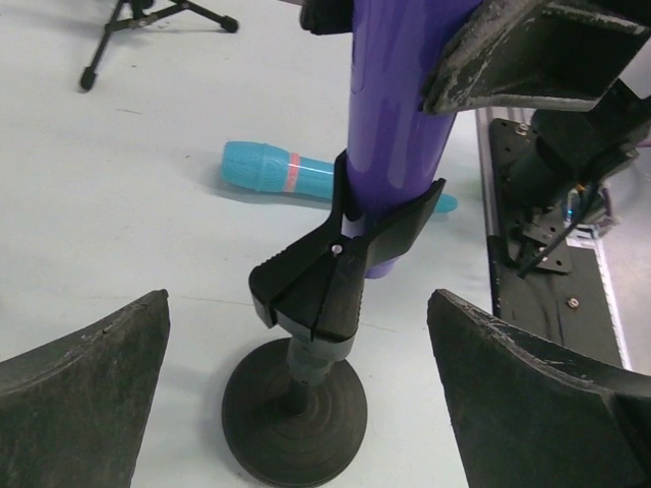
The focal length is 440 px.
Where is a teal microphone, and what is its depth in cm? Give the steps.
Pixel: (262, 168)
Edge pixels: (274, 192), (281, 149)
Size in the image = sqrt((281 - 274)**2 + (192 - 149)**2) = 44 px
Real size ~ 4.0 cm
Distance = focal length * real size / size in the image = 440 * 4.0 / 44 = 40.0 cm
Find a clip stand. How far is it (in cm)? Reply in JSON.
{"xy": [142, 19], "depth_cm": 49.7}
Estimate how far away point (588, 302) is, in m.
0.43
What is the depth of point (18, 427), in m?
0.07
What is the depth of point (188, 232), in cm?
39.9
